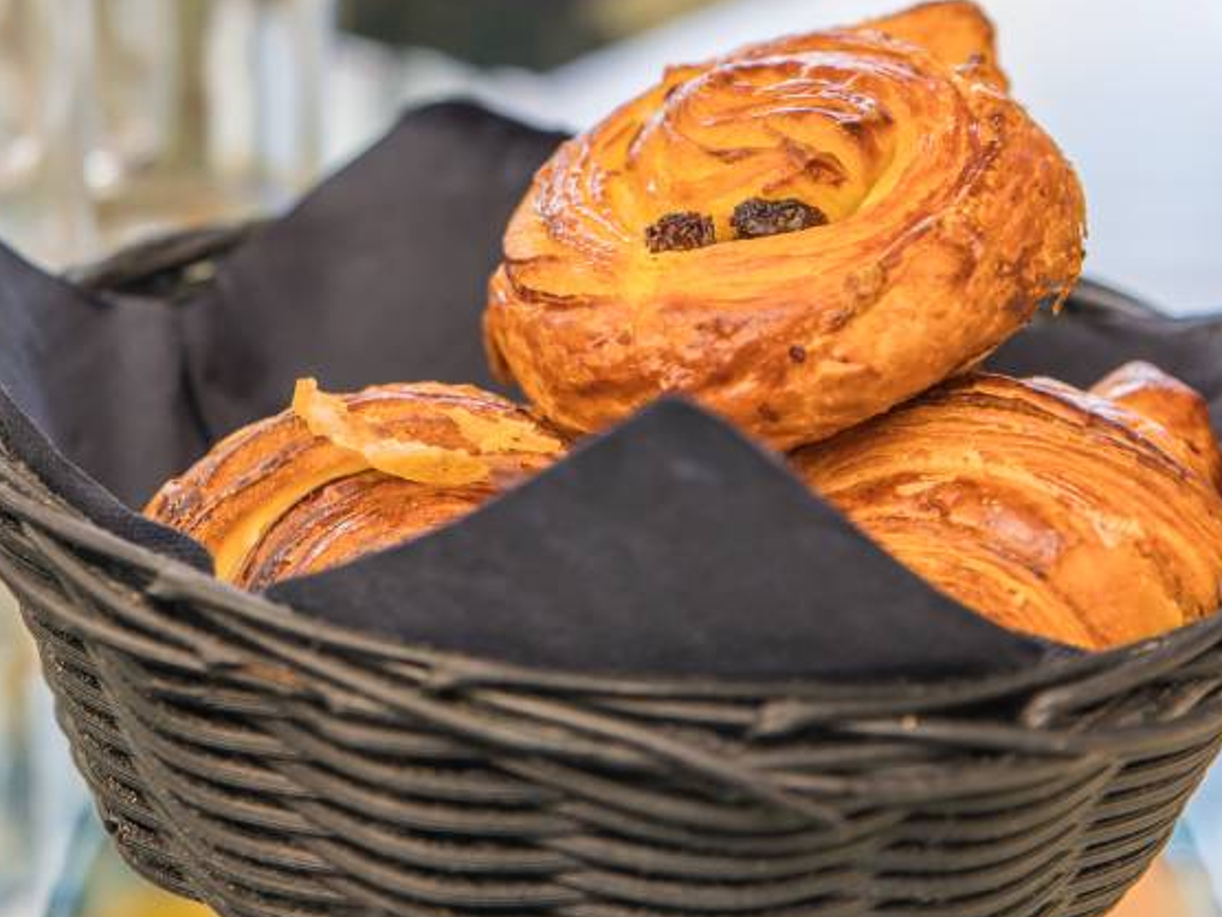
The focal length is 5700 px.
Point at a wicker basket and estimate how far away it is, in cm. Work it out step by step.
Location: (609, 783)
Edge pixels: (58, 702), (1148, 852)
Size in pixels = √((1148 - 58)² + (852 - 702)²) = 1100 px
Physical size ≈ 14.1 cm
Distance = focal length · physical size / size in pixels = 5700 · 14.1 / 1100 = 73.1 cm
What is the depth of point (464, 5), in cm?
114.2
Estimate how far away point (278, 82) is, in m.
0.99
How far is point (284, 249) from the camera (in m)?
0.85
